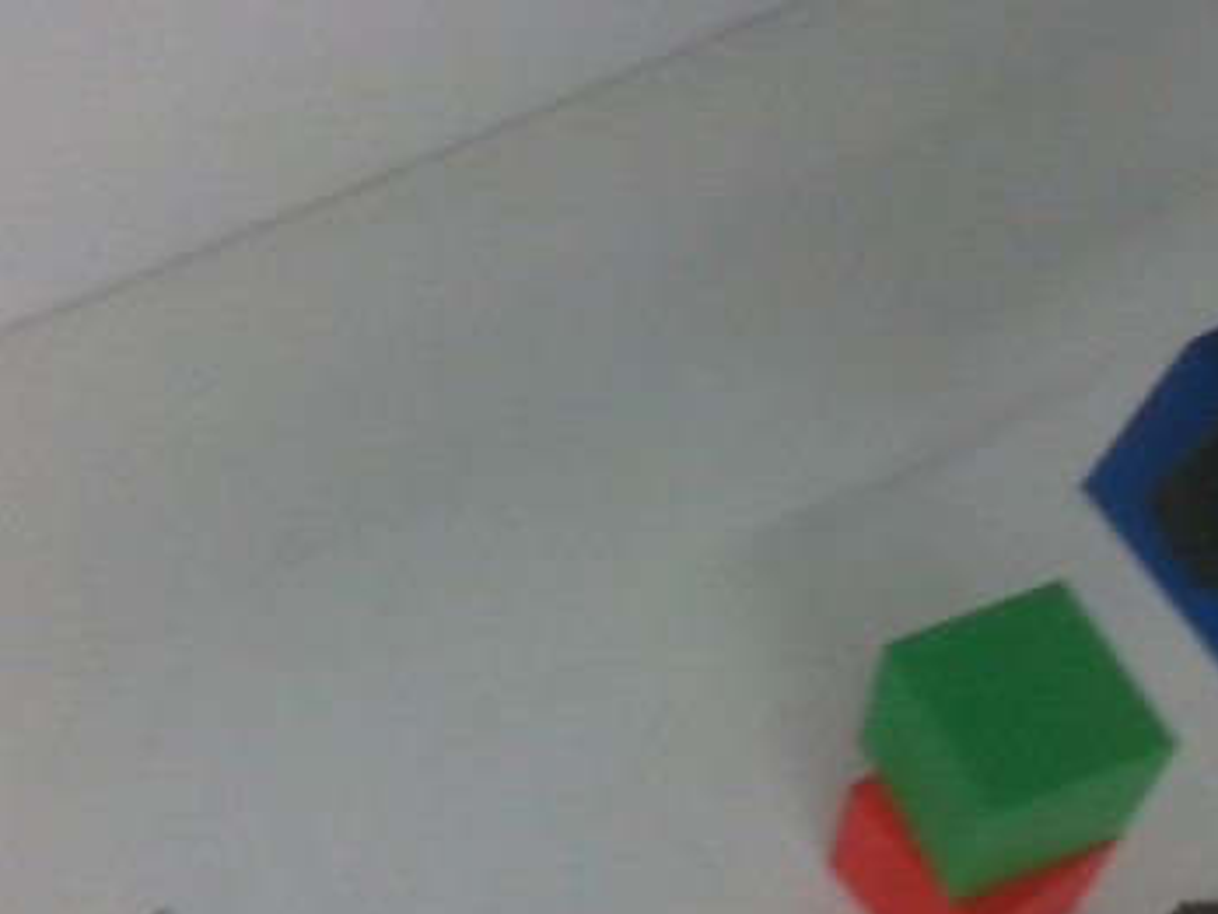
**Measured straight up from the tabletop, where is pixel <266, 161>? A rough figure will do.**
About 0.03 m.

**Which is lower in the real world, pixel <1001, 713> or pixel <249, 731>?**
Pixel <249, 731>.

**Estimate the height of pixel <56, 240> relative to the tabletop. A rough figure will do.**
About 0.04 m.

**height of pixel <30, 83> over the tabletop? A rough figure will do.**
About 0.10 m.

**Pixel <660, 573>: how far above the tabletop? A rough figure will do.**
About 0.00 m.

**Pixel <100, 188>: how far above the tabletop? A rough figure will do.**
About 0.05 m.

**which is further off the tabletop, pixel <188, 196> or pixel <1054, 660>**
Pixel <1054, 660>.

